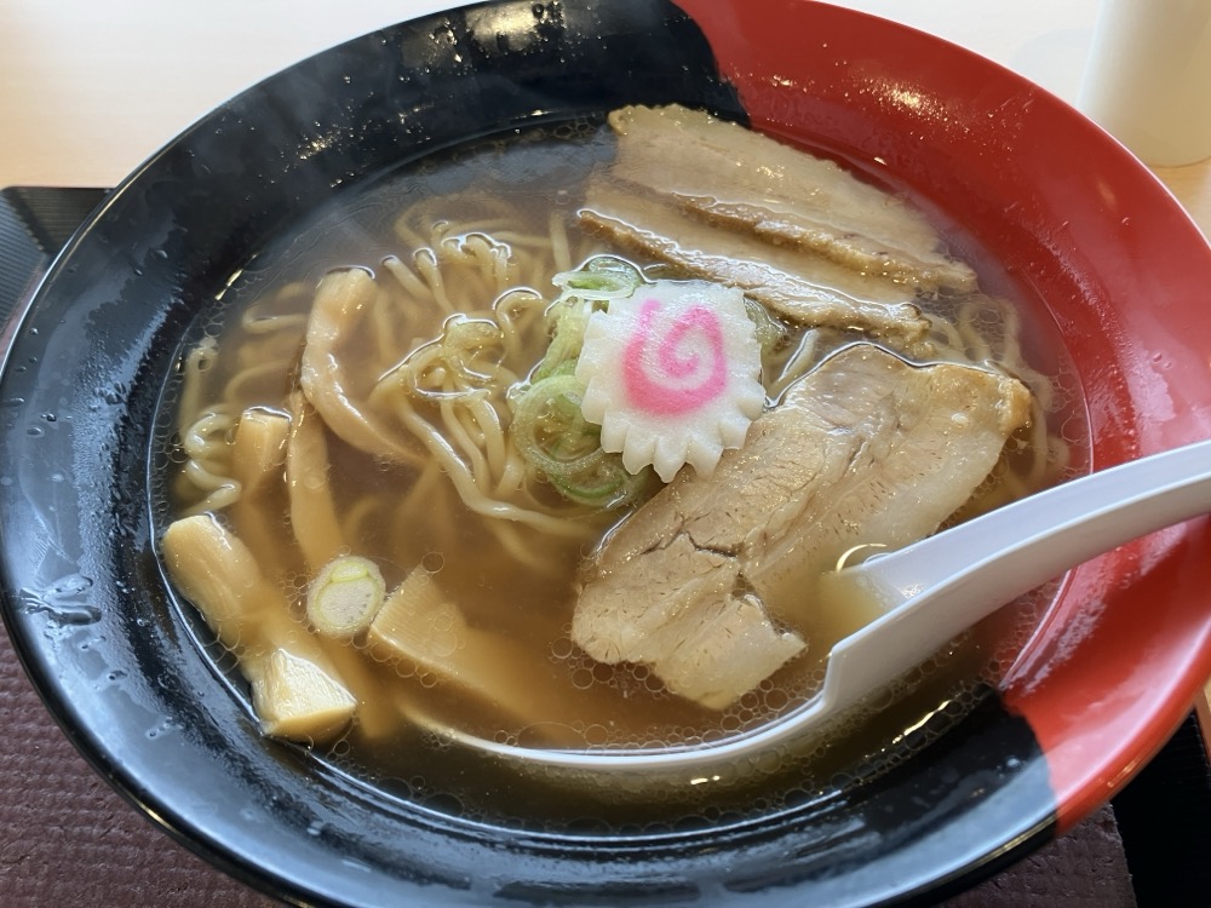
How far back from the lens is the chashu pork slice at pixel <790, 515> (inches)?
8.3 inches
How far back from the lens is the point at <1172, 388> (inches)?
8.0 inches
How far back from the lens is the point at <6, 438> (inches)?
8.0 inches
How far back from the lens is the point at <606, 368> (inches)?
8.5 inches
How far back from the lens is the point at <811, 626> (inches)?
7.9 inches
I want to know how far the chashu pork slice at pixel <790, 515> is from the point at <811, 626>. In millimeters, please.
20 millimeters
